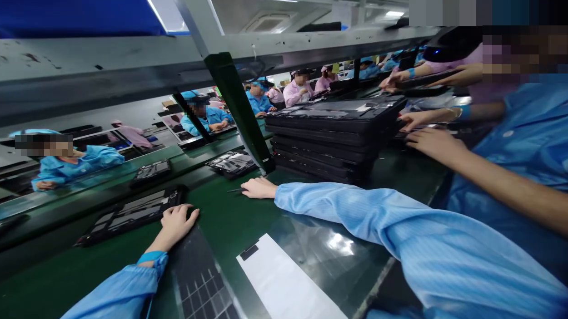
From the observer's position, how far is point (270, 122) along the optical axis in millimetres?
347

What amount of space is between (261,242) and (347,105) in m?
0.395

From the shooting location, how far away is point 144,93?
2.110 feet

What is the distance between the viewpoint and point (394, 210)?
0.202 meters

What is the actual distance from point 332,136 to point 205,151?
0.925 metres

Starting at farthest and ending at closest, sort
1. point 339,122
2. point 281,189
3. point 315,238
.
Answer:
1. point 281,189
2. point 315,238
3. point 339,122

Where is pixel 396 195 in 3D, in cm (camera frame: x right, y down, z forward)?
(17.7, 7.6, 24.3)

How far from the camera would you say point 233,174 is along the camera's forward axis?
49.6cm

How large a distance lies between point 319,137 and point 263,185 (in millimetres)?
214

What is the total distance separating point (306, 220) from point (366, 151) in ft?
0.713

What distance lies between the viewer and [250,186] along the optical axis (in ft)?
1.241

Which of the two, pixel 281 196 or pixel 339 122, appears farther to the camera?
pixel 281 196

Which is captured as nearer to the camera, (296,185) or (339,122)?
(339,122)

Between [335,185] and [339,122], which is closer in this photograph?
[339,122]

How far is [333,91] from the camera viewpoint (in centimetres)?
180.4

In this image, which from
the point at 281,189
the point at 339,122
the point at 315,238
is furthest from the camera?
the point at 281,189

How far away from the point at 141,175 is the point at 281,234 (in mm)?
795

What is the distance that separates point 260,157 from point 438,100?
0.992 metres

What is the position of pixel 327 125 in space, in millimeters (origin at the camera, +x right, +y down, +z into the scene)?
(74, -78, 254)

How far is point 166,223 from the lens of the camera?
31.3cm

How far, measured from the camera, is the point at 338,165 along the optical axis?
304mm

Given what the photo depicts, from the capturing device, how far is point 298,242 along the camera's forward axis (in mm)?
260

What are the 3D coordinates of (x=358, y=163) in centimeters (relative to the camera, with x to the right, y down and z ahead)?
(13.5, 1.0, 27.4)
